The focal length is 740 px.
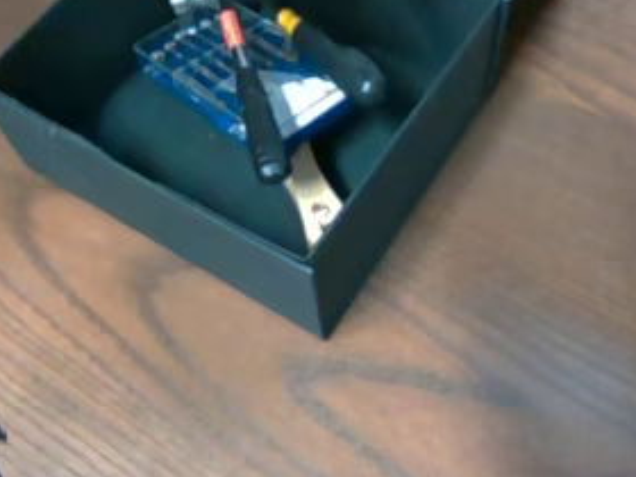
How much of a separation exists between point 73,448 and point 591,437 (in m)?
0.240

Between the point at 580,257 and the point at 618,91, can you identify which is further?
the point at 618,91

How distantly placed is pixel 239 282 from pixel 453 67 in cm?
14.6

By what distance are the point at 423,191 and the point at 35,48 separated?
0.215 m

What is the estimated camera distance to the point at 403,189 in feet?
1.190

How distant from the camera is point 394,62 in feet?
1.450

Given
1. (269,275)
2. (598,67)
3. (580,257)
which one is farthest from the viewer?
(598,67)

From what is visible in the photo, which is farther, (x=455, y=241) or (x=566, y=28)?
(x=566, y=28)

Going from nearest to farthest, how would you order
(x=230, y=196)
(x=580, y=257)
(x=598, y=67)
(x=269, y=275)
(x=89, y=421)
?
(x=269, y=275) < (x=89, y=421) < (x=580, y=257) < (x=230, y=196) < (x=598, y=67)

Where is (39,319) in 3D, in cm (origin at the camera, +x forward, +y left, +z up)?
(38.2, 14.1, -4.1)

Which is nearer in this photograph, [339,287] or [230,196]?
[339,287]

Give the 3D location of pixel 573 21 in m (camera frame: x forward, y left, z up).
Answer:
(0.463, -0.164, 0.139)

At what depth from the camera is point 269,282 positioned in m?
0.338

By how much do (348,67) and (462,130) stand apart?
0.076 metres

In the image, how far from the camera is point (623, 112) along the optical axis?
42.5 centimetres

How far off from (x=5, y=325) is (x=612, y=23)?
39.9 cm

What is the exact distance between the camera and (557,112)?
428 millimetres

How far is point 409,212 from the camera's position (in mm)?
397

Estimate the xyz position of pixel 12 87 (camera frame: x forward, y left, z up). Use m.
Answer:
(0.376, 0.154, 0.076)

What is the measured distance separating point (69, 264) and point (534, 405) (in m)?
0.248

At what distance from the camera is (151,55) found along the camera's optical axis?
43.2cm

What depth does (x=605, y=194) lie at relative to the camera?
398mm

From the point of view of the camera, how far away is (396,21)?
1.371 ft
